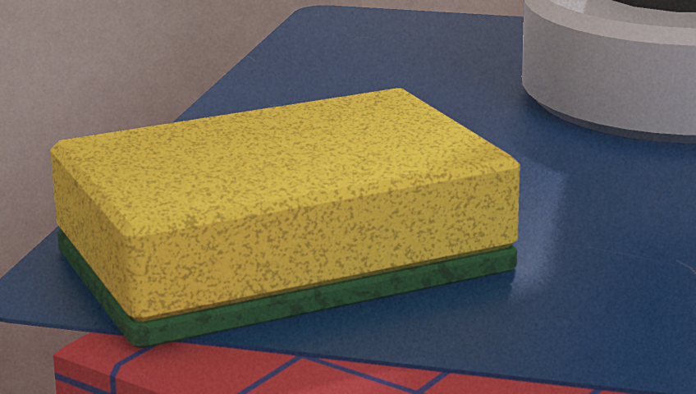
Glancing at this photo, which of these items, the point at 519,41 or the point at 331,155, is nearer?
the point at 331,155

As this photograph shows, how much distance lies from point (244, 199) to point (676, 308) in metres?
0.103

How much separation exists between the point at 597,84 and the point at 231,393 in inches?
7.27

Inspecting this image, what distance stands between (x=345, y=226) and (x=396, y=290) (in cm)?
2.3

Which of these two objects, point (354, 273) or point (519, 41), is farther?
point (519, 41)

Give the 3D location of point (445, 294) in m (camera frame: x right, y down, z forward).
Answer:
(0.023, 0.023, 0.384)

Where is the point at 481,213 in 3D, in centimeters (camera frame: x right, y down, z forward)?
(3.2, 0.4, 38.5)

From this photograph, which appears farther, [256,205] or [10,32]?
[10,32]

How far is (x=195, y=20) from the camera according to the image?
742mm

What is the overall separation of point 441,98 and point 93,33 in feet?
0.724

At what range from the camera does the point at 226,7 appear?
2.487 feet

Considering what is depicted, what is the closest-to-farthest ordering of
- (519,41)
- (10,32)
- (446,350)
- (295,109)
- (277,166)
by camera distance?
(446,350), (277,166), (295,109), (519,41), (10,32)

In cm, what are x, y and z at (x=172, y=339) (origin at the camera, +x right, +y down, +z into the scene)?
(-3.9, 3.2, 36.1)

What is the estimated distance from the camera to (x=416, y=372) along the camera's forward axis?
350mm

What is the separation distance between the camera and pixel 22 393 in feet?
2.293

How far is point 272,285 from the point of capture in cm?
36.7

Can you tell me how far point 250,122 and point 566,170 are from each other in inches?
3.91

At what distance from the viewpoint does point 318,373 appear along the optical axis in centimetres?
35.0

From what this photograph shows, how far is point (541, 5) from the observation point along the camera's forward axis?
498 millimetres

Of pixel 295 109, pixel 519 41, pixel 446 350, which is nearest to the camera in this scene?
pixel 446 350

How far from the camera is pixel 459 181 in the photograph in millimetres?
379

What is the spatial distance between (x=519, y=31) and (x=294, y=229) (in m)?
0.247

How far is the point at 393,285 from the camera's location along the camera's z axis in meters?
0.381
